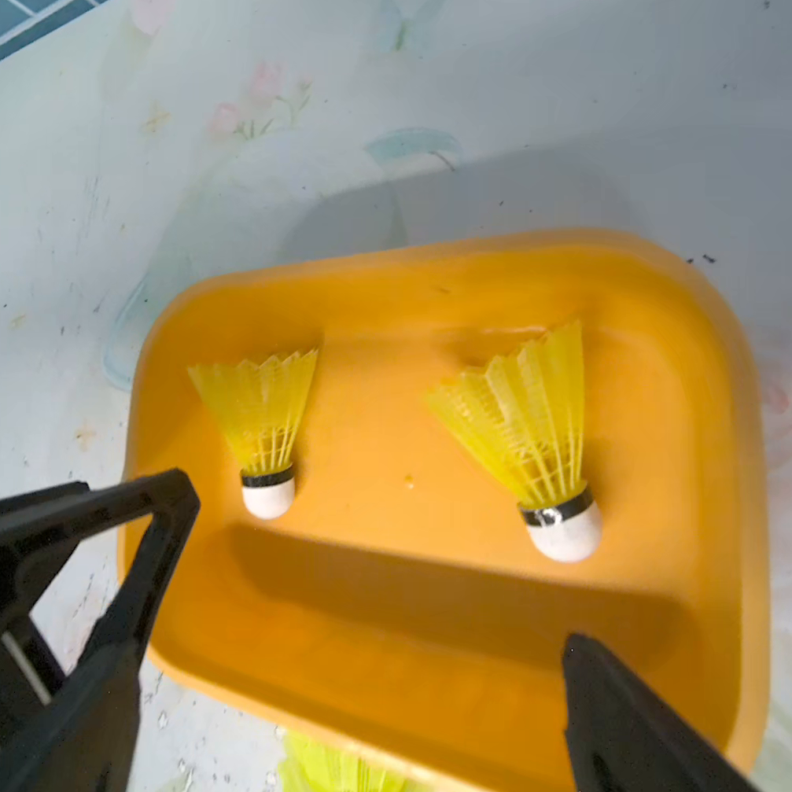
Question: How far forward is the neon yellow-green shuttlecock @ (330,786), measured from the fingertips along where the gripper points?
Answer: 51 millimeters.

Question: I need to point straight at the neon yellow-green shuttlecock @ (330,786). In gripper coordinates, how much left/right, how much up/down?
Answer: Left by 2 millimeters and down by 137 millimeters.

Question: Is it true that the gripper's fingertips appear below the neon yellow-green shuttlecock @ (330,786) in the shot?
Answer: No.

